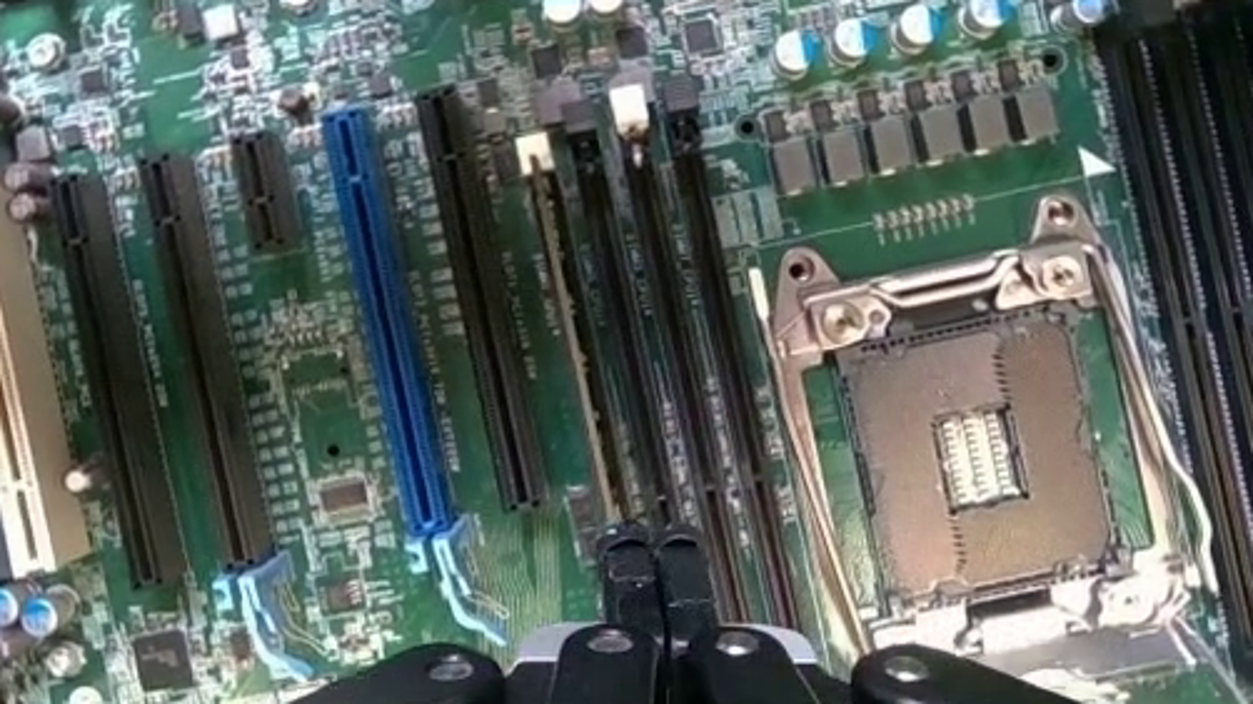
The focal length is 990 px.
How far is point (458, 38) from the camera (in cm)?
21.4
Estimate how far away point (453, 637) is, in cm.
21.3
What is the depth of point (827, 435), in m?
0.209
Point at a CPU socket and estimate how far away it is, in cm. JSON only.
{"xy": [977, 433], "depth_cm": 20.8}
